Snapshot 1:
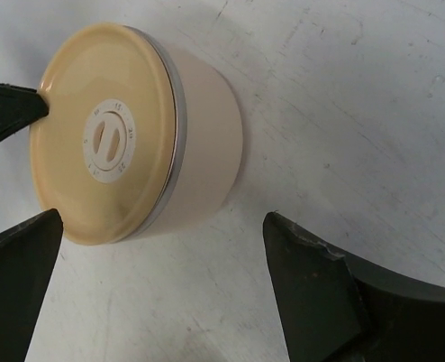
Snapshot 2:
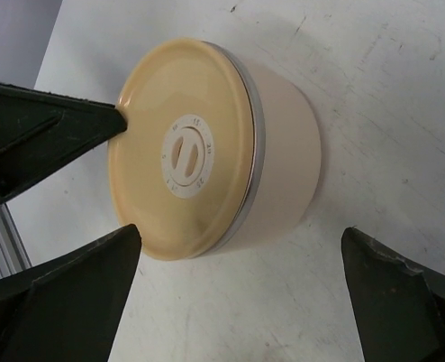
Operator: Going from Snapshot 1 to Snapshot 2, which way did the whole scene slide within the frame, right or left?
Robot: Right
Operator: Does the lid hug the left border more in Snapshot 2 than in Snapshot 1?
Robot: No
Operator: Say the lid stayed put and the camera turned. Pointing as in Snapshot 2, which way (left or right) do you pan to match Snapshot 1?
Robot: Right
